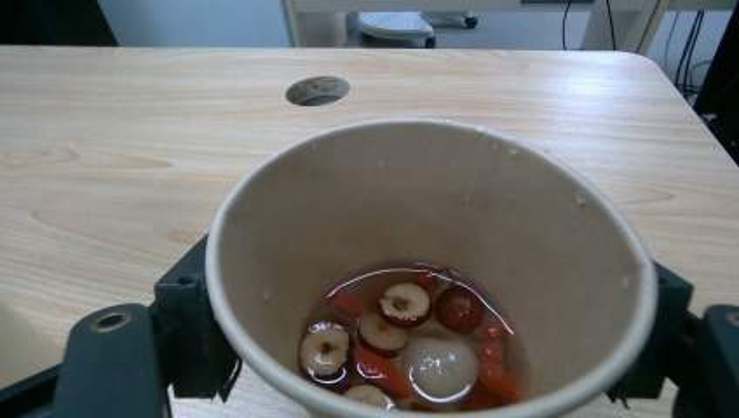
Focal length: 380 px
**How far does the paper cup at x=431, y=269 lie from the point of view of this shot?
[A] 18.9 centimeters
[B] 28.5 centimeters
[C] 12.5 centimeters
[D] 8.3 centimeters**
C

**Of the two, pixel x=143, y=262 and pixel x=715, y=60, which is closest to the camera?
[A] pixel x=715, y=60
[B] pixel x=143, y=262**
B

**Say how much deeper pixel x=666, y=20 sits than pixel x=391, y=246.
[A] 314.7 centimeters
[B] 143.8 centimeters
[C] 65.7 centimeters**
B

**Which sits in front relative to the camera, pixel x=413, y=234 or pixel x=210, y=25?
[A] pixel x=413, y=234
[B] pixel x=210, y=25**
A

